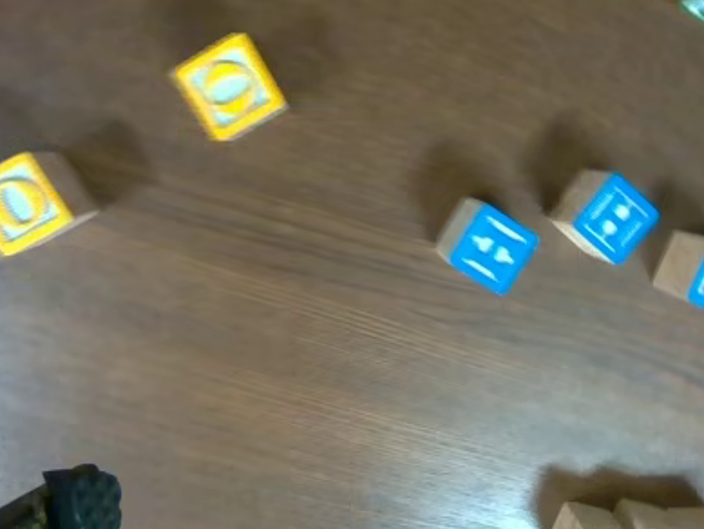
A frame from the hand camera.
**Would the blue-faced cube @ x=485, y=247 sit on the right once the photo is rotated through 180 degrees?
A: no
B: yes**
A

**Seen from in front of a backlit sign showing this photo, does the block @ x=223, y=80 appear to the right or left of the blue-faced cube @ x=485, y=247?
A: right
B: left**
B

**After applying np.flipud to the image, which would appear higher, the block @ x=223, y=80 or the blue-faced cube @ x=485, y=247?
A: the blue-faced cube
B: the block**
A

